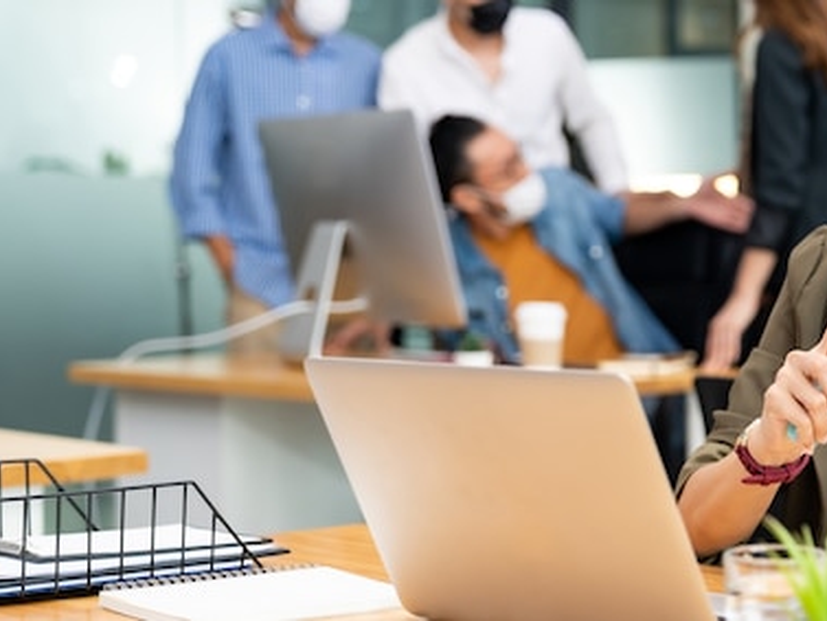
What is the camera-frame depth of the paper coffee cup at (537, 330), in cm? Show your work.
Opposite edges: (540, 301), (540, 368)
Real span parallel to the image plane ≈ 12.3 cm
Span in pixels = 368 - 301 = 67 px
Focal length ≈ 2080 px
Distance from the camera = focal length × real span / span in pixels = 2080 × 12.3 / 67 = 381.9 cm
